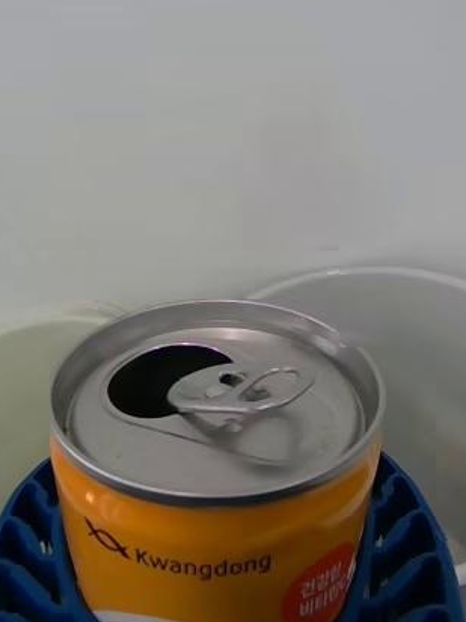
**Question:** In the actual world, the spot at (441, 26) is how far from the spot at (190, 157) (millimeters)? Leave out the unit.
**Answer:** 153

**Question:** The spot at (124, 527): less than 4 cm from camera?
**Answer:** No.

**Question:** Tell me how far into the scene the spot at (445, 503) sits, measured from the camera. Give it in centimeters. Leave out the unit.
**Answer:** 44.5

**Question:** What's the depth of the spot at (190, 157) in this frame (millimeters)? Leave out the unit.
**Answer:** 347

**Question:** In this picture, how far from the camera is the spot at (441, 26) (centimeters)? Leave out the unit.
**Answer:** 29.8

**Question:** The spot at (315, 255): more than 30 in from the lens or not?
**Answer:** No.

